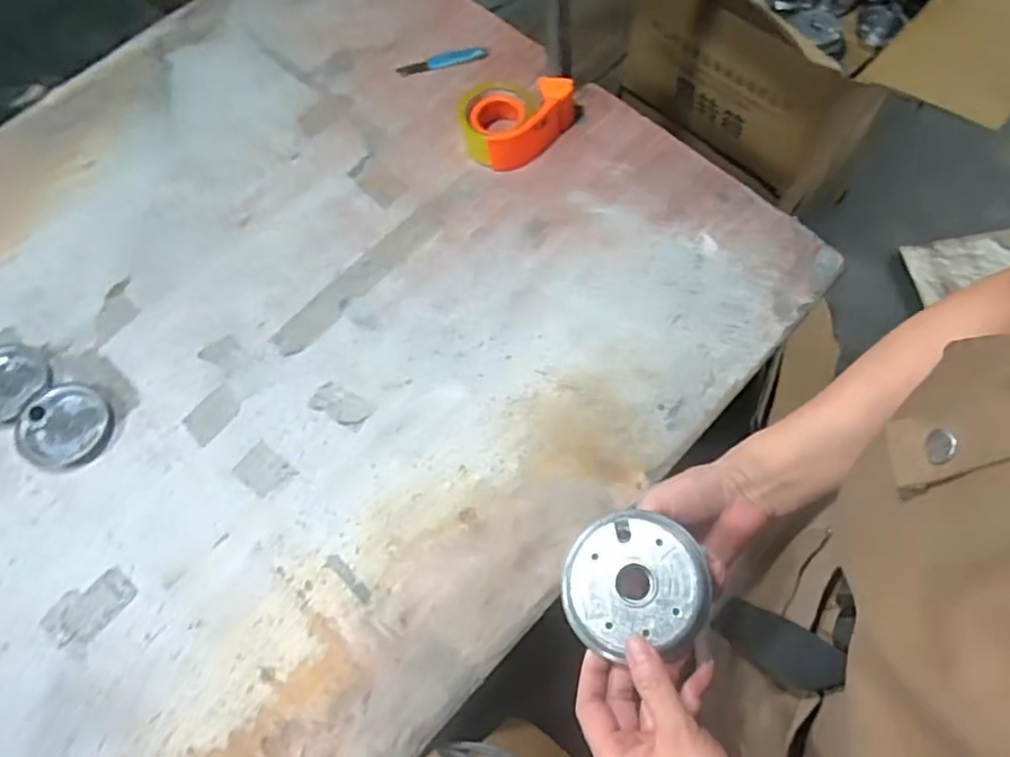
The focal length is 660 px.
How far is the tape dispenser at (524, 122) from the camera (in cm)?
86.8
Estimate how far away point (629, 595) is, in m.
0.40
